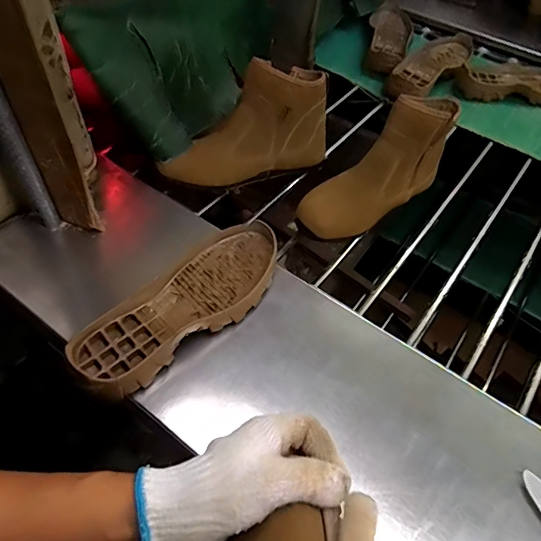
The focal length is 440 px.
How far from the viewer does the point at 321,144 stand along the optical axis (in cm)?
69.4

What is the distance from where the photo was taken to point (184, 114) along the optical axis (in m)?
0.68

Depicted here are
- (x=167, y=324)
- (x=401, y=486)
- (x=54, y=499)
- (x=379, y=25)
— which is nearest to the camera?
(x=54, y=499)

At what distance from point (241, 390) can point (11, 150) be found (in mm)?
370

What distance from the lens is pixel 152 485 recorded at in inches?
12.04

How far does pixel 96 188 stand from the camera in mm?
644

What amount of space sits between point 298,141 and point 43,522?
1.843 ft

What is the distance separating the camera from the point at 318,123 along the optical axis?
2.206 ft

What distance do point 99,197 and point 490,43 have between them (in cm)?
94.1

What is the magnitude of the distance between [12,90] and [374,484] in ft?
1.72

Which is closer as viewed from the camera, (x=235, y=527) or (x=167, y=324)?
(x=235, y=527)

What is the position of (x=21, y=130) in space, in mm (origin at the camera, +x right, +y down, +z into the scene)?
(-270, -152, 476)

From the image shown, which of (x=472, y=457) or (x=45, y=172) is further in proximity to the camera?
(x=45, y=172)

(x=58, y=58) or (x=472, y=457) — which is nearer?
(x=472, y=457)

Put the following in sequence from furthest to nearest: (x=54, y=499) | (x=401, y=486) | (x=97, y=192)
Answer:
(x=97, y=192) → (x=401, y=486) → (x=54, y=499)

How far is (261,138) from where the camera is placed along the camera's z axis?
2.158 ft

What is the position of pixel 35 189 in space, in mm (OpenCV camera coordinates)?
(-286, -98, 535)

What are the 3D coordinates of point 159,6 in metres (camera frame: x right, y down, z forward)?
(-0.152, -0.361, 0.599)

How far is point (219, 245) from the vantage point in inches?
22.60

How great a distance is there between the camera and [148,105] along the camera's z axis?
0.62 meters

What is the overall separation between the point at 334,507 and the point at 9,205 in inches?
20.62

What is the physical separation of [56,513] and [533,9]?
1.30m

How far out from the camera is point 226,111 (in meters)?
0.74
